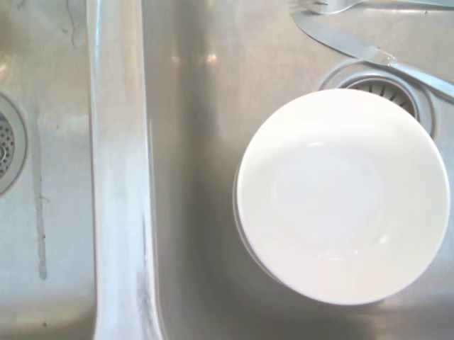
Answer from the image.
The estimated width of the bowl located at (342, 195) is 15.4 cm.
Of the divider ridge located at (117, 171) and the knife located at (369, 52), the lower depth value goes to the divider ridge.
